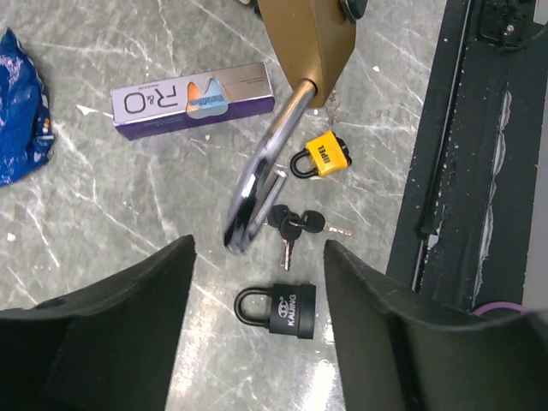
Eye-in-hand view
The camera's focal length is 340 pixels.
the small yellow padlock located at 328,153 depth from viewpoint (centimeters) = 39.2
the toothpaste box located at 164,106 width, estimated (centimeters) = 6.0
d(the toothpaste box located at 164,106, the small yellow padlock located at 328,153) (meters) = 0.197
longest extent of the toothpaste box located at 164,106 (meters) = 0.185
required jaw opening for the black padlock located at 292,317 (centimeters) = 5.0
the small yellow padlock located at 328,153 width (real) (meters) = 0.045
